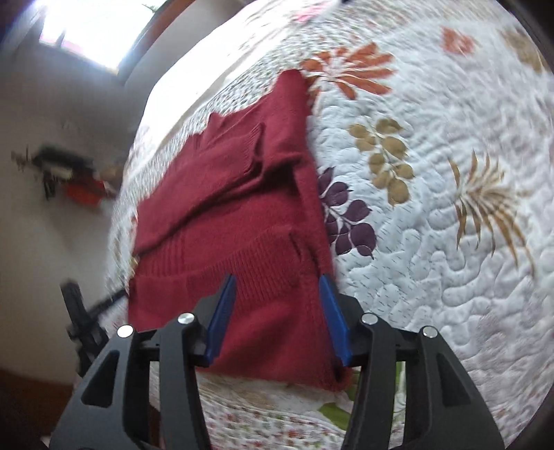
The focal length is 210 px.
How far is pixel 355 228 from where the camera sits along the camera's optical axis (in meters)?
0.164

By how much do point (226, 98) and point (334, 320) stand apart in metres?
0.488

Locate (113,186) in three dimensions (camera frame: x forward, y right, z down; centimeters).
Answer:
(184.7, -184.6, -44.6)

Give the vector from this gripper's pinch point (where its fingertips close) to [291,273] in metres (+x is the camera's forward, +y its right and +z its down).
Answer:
(0.063, 0.012, 0.007)

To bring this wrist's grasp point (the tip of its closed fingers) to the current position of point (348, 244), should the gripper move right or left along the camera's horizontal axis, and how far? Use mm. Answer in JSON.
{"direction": "right", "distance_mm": 56}

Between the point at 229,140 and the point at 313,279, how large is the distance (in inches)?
9.94

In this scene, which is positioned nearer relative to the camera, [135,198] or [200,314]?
[200,314]

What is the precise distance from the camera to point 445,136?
130 millimetres

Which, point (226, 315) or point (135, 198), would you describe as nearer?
point (226, 315)

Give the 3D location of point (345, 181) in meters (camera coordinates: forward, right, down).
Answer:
(0.179, 0.061, -0.039)

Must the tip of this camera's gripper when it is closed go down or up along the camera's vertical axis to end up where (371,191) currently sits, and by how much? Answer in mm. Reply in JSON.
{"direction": "up", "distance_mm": 66}

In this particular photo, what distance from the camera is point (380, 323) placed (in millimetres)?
71

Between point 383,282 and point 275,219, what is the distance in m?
0.127

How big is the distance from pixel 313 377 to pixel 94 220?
2.562m

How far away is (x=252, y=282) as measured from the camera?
0.714ft

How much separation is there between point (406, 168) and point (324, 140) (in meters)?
0.088

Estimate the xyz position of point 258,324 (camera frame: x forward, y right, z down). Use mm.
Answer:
(184, -17, 92)

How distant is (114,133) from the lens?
1.853 meters

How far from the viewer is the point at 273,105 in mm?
255

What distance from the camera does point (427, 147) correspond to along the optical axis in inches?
5.59

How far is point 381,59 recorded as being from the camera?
0.185 metres

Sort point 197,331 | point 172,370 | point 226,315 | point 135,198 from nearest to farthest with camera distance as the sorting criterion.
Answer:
point 172,370 < point 197,331 < point 226,315 < point 135,198

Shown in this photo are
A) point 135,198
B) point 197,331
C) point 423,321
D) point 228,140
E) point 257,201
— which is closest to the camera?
point 197,331

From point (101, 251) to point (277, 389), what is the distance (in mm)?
2422

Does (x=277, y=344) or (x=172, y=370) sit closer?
(x=172, y=370)

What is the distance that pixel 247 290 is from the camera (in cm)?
21.8

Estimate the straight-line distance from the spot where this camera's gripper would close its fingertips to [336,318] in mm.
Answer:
52
